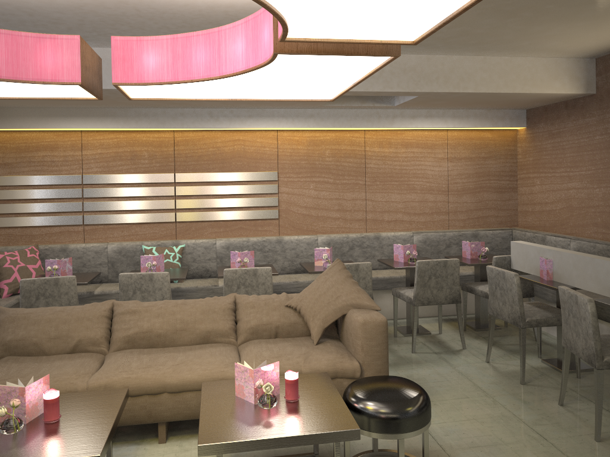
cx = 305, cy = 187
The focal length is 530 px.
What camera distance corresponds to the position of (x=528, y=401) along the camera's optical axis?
132 inches

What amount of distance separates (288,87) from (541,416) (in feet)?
8.03

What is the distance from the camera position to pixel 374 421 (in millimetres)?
2343

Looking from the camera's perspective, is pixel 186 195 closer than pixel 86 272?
No

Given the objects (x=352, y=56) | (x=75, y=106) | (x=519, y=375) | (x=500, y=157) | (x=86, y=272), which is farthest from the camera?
(x=500, y=157)

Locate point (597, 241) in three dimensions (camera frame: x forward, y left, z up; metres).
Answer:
(4.63, -2.57, -0.48)

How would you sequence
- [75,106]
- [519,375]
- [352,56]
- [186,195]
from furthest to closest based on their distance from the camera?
[186,195] → [75,106] → [519,375] → [352,56]

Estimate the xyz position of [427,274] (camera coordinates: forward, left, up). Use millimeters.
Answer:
(4324, -1005, -714)

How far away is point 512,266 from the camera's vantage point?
4459 millimetres

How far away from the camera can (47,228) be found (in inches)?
207

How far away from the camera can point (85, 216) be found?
208 inches

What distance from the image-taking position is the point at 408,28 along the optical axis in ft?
5.36

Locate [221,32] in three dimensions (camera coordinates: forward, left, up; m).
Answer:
(2.30, 0.36, 0.68)

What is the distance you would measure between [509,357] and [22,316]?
11.6ft

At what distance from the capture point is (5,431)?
2.15 meters

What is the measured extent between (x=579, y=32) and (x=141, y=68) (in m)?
3.23

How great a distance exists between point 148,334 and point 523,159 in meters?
4.55

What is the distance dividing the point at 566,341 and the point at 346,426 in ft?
5.72

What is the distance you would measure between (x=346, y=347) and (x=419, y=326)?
194 cm

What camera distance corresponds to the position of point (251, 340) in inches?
134

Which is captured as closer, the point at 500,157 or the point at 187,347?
the point at 187,347

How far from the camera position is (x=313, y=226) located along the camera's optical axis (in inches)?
224

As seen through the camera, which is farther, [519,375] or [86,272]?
[86,272]
